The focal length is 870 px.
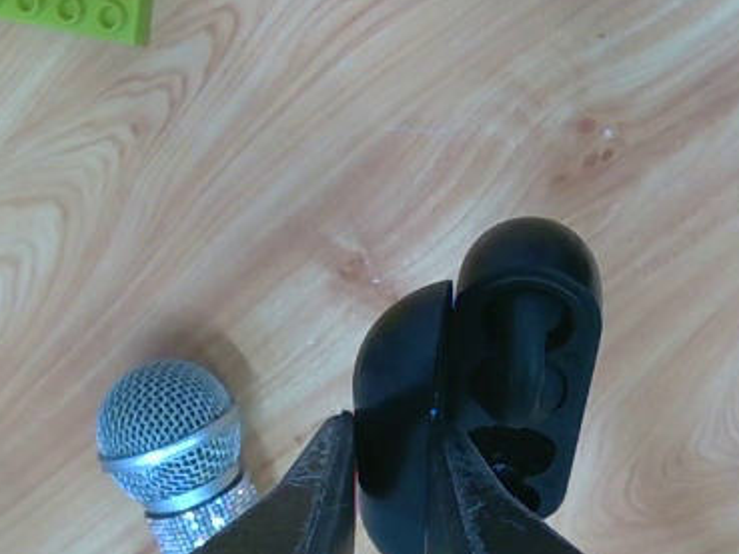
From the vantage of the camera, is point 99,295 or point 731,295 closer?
point 731,295

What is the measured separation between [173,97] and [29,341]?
0.389ft

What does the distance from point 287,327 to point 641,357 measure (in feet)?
0.415

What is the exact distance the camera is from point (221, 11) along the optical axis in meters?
0.304

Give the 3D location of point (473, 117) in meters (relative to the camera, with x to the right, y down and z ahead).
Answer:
(0.034, -0.052, 0.288)

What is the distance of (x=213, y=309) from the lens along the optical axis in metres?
0.327

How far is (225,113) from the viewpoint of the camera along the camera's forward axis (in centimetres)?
31.1

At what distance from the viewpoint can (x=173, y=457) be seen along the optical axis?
0.949 ft

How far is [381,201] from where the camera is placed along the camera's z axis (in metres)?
0.302

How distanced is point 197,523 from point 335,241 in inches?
4.34

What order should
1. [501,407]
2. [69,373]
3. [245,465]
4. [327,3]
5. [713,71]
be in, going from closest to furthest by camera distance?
[501,407]
[713,71]
[327,3]
[245,465]
[69,373]

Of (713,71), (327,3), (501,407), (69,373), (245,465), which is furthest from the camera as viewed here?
(69,373)

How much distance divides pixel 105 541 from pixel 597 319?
28.7cm

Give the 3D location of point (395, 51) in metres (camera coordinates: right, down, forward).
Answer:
(0.009, -0.074, 0.291)

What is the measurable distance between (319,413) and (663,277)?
0.133 m

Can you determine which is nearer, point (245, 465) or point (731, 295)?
point (731, 295)

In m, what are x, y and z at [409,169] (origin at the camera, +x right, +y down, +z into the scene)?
(0.014, -0.036, 0.297)

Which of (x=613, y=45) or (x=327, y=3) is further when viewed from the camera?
(x=327, y=3)

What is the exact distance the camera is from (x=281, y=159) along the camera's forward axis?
309mm

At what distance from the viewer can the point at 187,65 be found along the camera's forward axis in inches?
12.25

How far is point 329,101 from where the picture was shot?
0.984 ft

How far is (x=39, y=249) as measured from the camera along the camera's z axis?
34.2 cm

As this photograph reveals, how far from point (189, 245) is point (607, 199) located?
0.151m
